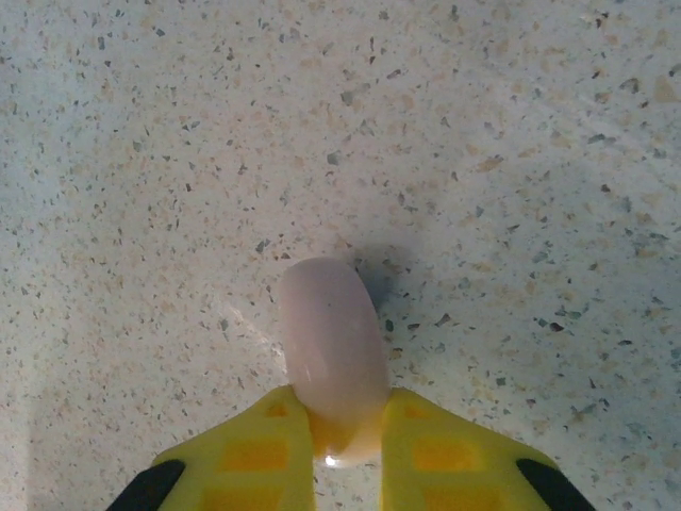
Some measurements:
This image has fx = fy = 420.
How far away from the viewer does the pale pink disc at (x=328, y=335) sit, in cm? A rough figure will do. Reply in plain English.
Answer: The z-distance from the camera to the pale pink disc at (x=328, y=335) is 8 centimetres.
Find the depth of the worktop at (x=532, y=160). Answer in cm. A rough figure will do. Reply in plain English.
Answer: The camera is separated from the worktop at (x=532, y=160) by 10 centimetres.
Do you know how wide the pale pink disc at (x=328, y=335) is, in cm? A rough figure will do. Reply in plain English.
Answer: The breadth of the pale pink disc at (x=328, y=335) is about 2 centimetres.
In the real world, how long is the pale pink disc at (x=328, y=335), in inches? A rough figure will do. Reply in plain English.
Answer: The physical length of the pale pink disc at (x=328, y=335) comes to roughly 2 inches.
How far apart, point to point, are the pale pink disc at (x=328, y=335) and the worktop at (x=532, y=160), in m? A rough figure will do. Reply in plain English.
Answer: Measured point to point, the pale pink disc at (x=328, y=335) and the worktop at (x=532, y=160) are 0.07 metres apart.
